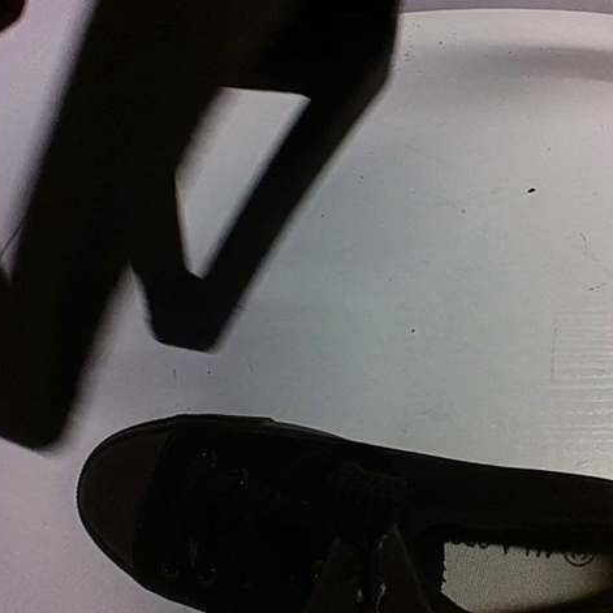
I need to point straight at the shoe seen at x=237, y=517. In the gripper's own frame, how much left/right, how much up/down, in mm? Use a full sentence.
Aligning the claw with the shoe seen at x=237, y=517 in the gripper's frame takes 47mm left and 39mm down.
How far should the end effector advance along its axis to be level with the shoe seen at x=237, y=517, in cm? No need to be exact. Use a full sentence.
The fingertips would come level with the shoe seen at x=237, y=517 after a forward move of 3cm.
